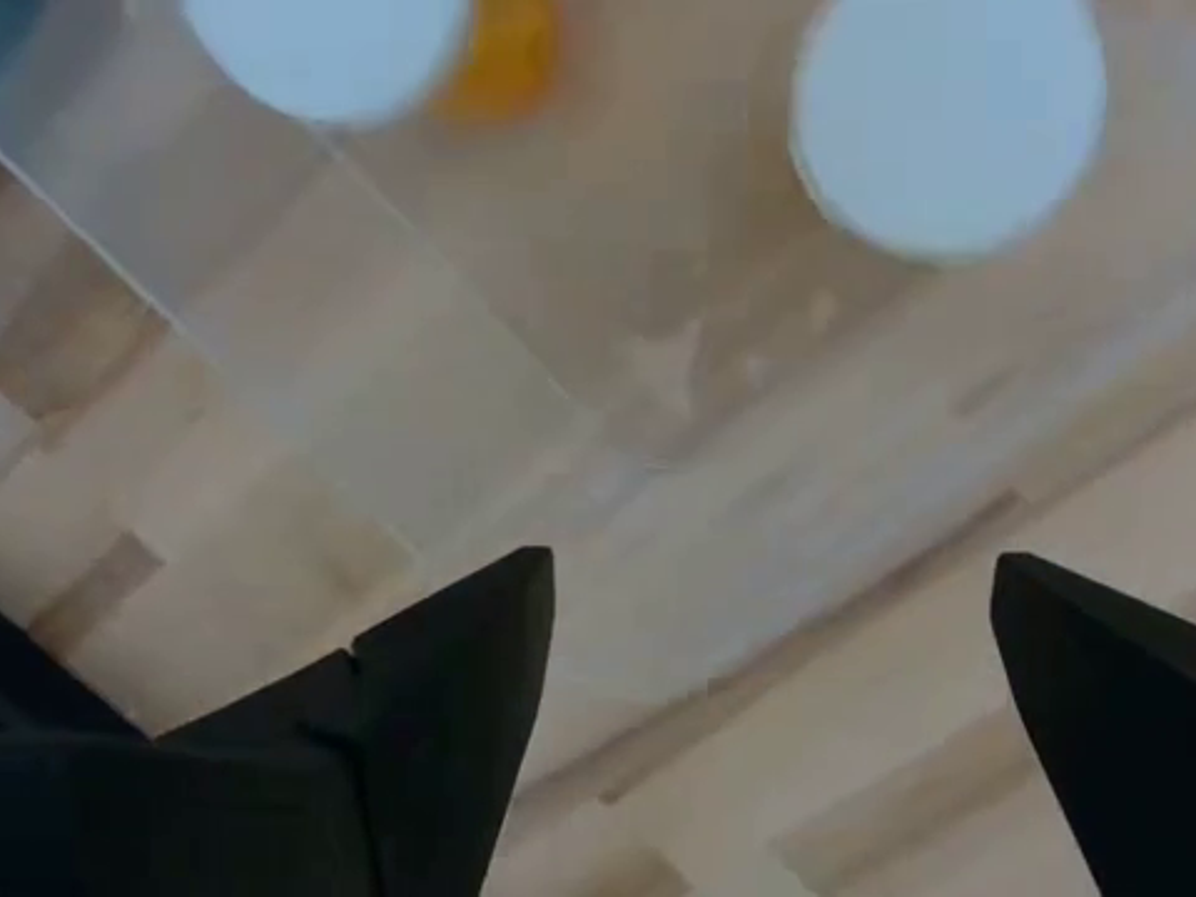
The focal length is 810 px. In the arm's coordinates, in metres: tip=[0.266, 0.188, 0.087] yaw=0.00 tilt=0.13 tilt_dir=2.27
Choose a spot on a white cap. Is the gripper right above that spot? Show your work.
White cap: pixel (340, 61)
Spot straight below the gripper: (788, 436)
Gap right in the image ~ -0.067 m
Gap up in the image ~ 0.072 m
Image right, in the arm's axes = (cos(yaw), sin(yaw)) = (cos(0.00), sin(0.00)) = (1.000, 0.000)
Image up, in the arm's axes = (-sin(yaw), cos(yaw)) = (0.000, 1.000)
Move = gap right * image right + gap up * image up = -0.067 * (1.000, 0.000) + 0.072 * (0.000, 1.000) = (-0.067, 0.072) m
New position = tip + move = (0.266, 0.188) + (-0.067, 0.072) = (0.199, 0.260) m
Length of the move = sqrt((-0.067)**2 + 0.072**2) = 0.098 m
Lined up (within 0.02 m)? 0.098 >= 0.02, so no
